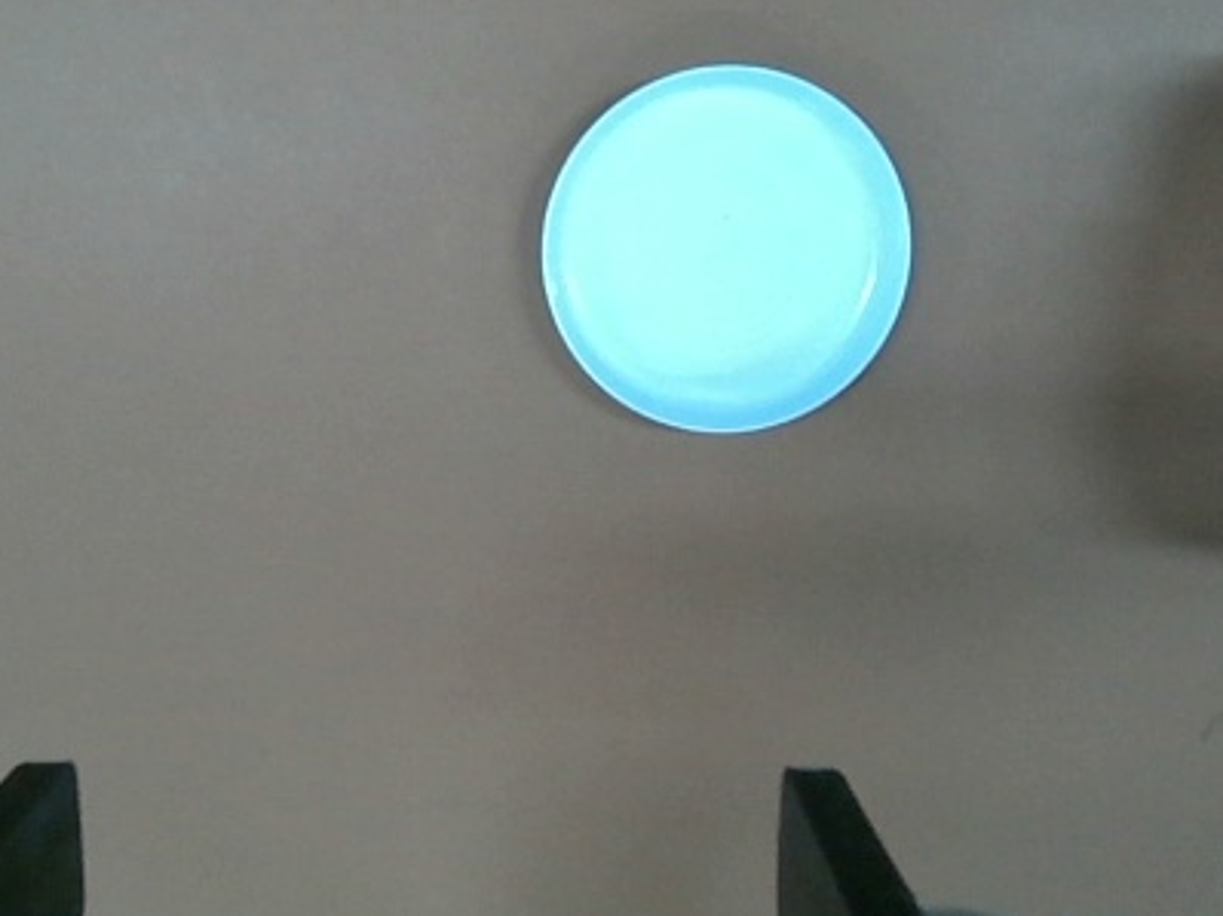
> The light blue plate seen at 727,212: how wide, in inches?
approx. 7.3 in
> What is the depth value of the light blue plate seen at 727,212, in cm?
approx. 61.5 cm
